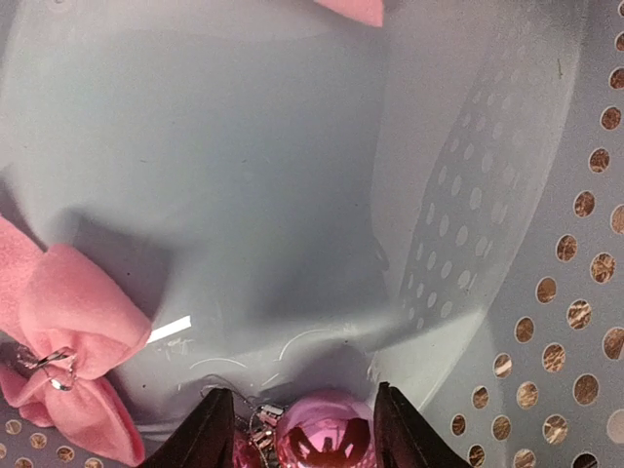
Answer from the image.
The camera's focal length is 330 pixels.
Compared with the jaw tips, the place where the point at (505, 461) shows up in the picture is lower.
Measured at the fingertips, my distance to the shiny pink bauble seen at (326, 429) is 0.012 m.
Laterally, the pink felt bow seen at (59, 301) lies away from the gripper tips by 0.071 m left.
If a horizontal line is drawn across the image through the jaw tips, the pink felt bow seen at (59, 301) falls above it.
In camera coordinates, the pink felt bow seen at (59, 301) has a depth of 0.078 m.
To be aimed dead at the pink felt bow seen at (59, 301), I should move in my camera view up.
